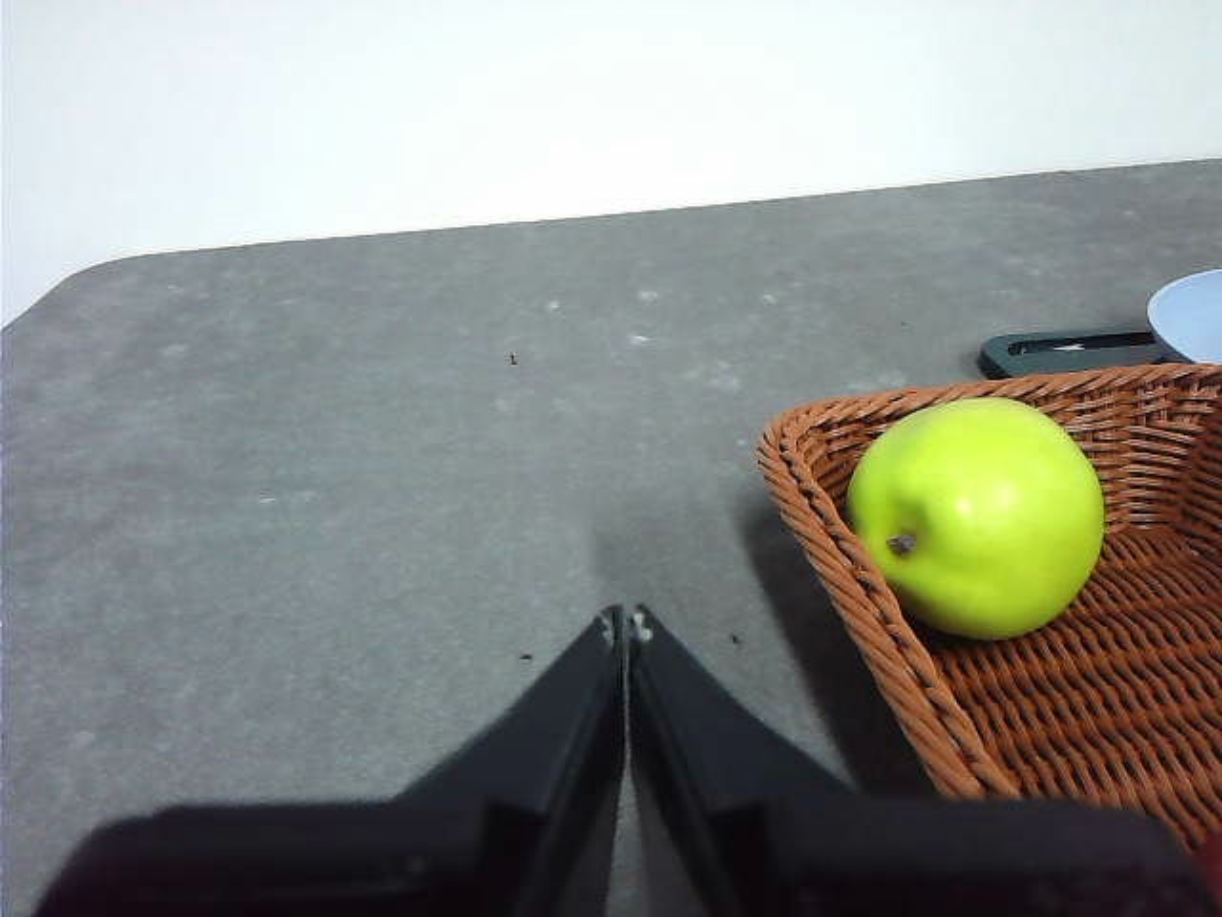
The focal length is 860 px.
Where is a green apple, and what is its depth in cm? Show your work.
Pixel: (974, 518)
Edges: (905, 417), (1061, 612)
Span in the image = sqrt((1061 - 905)^2 + (612 - 417)^2) = 250 px
True span ≈ 7.2 cm
Depth = focal length * true span / span in the image = 860 * 7.2 / 250 = 24.8 cm
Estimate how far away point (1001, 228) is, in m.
0.668
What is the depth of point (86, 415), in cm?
47.2
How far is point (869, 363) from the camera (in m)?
0.486
